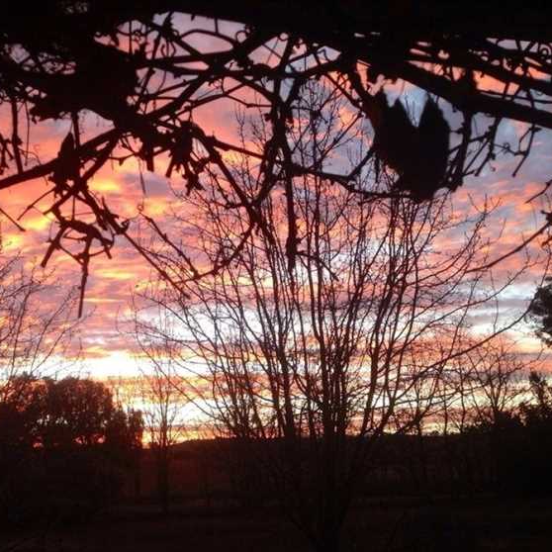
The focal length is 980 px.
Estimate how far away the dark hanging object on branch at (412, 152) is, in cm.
172.9
